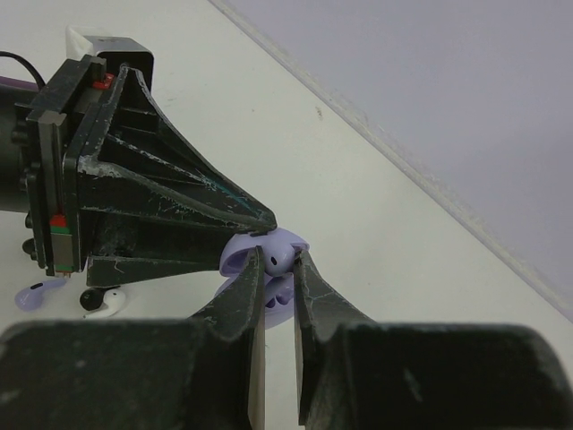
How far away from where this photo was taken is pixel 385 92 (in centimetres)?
53.7

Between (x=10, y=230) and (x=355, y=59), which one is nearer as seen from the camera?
(x=10, y=230)

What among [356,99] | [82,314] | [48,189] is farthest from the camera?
[356,99]

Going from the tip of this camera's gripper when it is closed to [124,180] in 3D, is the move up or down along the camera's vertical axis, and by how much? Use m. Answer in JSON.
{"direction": "up", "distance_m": 0.030}

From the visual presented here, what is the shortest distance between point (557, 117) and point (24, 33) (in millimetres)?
638

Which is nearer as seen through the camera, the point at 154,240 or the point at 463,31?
the point at 154,240

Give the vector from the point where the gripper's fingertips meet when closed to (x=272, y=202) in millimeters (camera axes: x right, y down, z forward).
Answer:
(-14, -32, 258)

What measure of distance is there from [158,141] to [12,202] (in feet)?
0.217

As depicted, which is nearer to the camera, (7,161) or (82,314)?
(7,161)

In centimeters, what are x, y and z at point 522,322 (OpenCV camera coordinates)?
(34.2, 15.3, 50.0)

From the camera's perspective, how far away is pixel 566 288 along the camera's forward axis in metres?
0.542

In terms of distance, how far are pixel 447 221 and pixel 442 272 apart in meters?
0.112

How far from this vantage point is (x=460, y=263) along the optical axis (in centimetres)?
51.0

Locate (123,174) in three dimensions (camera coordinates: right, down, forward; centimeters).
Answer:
(-5.8, -1.5, 12.4)

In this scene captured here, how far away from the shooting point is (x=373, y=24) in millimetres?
495

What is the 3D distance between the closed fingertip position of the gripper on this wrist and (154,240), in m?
0.058

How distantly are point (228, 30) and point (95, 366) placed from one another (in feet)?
2.099

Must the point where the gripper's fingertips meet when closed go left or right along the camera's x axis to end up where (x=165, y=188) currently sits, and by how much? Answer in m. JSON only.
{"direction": "left", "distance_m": 0.044}

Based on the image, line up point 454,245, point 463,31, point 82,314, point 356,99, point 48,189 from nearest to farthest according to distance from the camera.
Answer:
point 48,189
point 82,314
point 463,31
point 454,245
point 356,99

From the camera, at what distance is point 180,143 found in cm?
16.9

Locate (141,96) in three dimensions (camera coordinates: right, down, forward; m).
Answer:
(-0.074, -0.061, 0.177)

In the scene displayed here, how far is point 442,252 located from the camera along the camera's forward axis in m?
0.507

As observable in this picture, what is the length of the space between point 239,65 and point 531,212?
1.612ft

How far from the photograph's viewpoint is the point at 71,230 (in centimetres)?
13.3

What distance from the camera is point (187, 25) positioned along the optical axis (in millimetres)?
532

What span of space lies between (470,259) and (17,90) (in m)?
0.561

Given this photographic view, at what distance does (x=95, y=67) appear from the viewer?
172 millimetres
